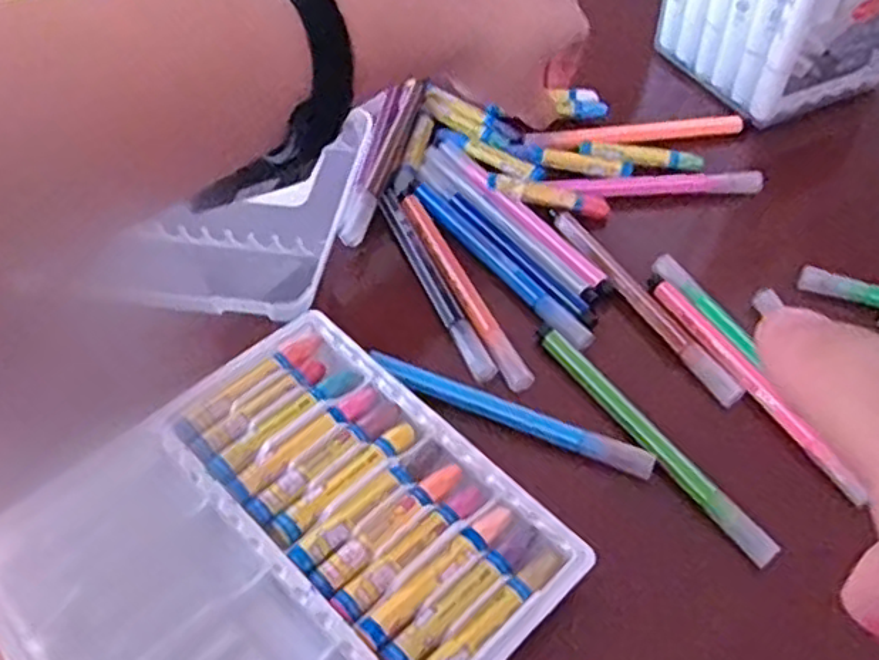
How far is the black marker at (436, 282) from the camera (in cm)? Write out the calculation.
Edge pixels: (382, 196), (490, 382)
True span across the view ≈ 10.4 cm
Apparent span = √((490 - 382)² + (382 - 196)²) = 215 px
Focal length ≈ 810 px
Depth = focal length × true span / apparent span = 810 × 10.4 / 215 = 39.2 cm
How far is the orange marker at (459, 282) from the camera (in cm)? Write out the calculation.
Edge pixels: (402, 199), (526, 389)
True span across the view ≈ 11.0 cm
Apparent span = √((526 - 402)² + (389 - 199)²) = 227 px
Depth = focal length × true span / apparent span = 810 × 11.0 / 227 = 39.3 cm
